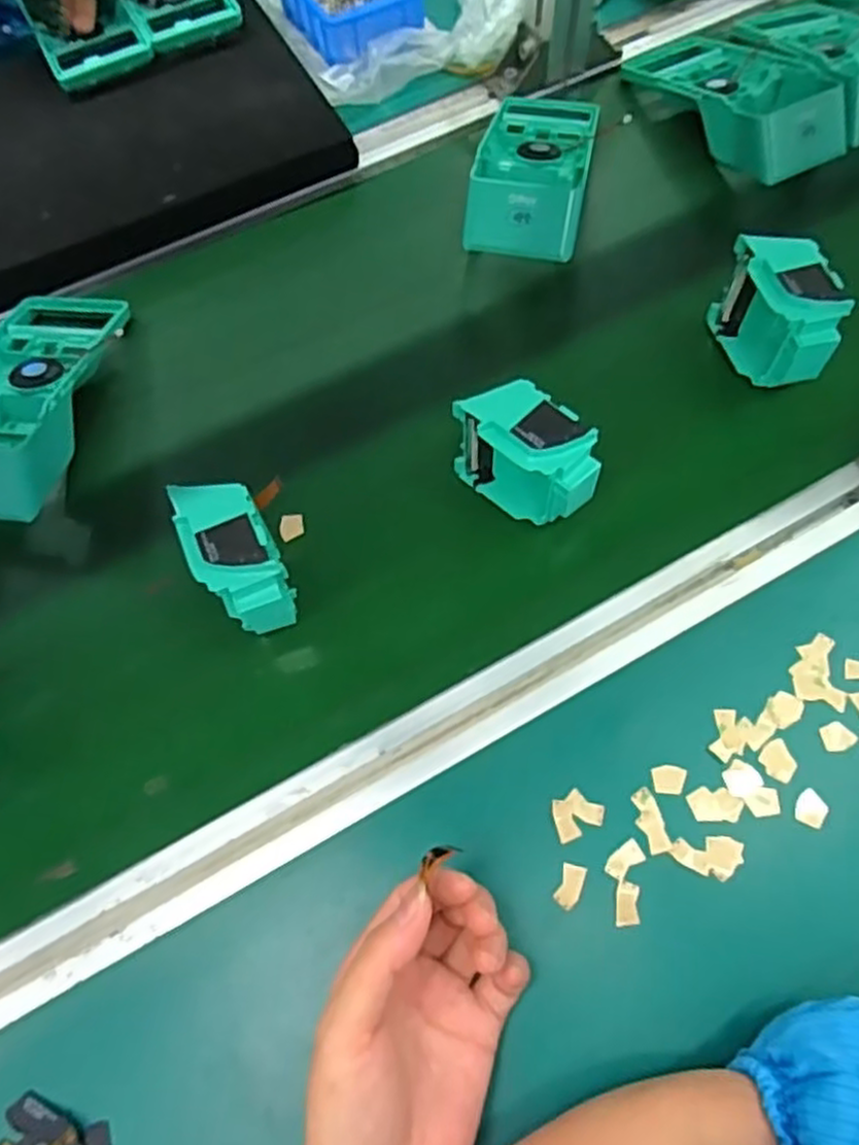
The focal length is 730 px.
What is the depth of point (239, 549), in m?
0.39
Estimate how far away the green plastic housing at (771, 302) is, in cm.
46.6
